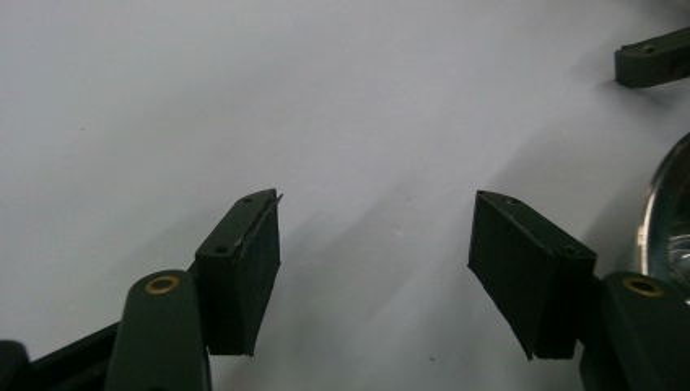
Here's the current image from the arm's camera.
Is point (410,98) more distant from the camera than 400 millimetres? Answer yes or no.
No
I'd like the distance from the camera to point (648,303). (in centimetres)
6.0 centimetres
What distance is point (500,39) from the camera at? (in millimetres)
172 millimetres
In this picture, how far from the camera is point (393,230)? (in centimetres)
13.0 centimetres
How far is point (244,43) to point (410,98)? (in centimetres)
7.6 centimetres
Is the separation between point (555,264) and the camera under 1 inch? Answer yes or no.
No
